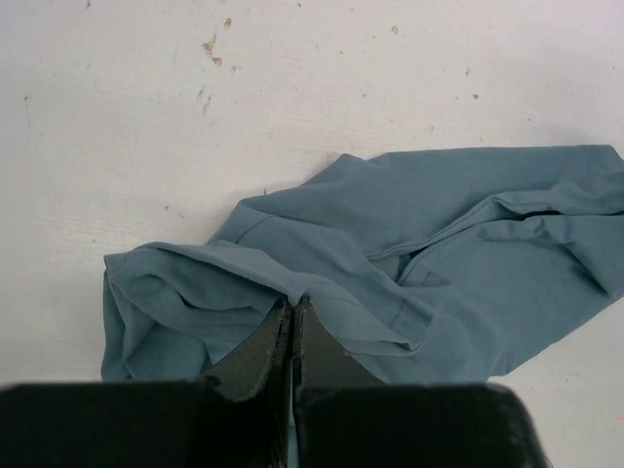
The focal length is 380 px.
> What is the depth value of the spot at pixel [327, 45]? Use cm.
35.1 cm
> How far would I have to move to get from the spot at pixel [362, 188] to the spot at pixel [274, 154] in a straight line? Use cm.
7.9 cm
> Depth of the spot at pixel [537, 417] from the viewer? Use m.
0.364 m
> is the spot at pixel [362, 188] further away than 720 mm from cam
No
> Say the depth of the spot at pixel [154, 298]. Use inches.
9.2 in
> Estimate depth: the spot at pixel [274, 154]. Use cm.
32.1 cm
